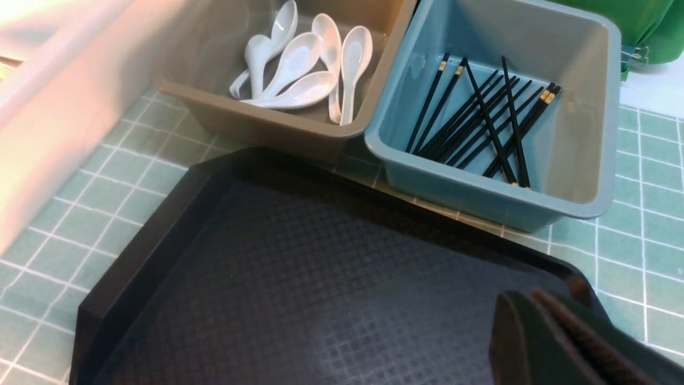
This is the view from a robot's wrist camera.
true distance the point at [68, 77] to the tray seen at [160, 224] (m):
0.159
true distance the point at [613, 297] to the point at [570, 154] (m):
0.154
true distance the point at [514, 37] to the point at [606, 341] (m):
0.591
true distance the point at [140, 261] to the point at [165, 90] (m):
0.167
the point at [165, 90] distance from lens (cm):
47.6
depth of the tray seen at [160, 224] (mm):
461
